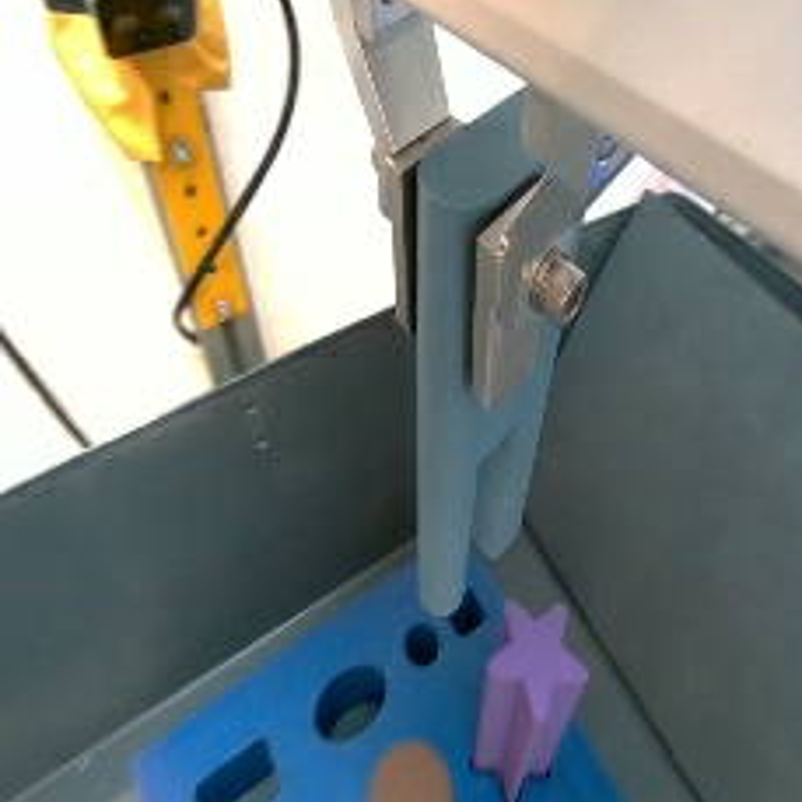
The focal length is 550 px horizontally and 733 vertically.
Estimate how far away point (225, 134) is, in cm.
34.2
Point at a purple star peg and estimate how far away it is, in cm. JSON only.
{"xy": [534, 684], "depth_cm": 23.4}
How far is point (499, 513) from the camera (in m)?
0.234
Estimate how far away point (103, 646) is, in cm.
33.8
